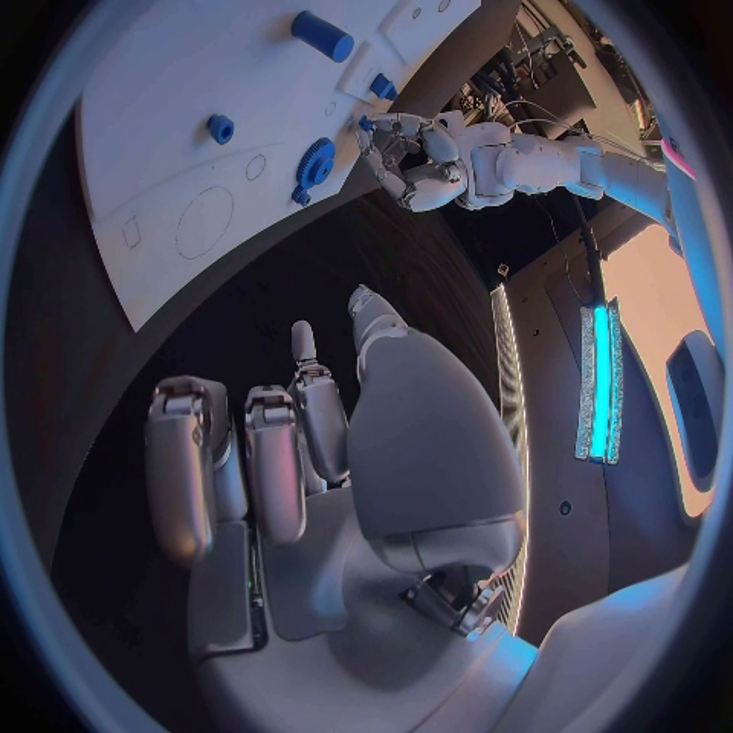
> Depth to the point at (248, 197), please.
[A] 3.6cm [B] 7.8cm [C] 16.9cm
C
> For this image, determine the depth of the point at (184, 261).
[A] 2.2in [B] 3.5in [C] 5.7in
C
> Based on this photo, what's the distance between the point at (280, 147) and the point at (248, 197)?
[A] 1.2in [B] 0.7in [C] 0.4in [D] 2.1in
D
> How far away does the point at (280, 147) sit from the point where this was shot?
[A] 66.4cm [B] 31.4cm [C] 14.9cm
C
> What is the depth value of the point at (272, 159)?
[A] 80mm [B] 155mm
B
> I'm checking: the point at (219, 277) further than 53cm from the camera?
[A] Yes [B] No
B
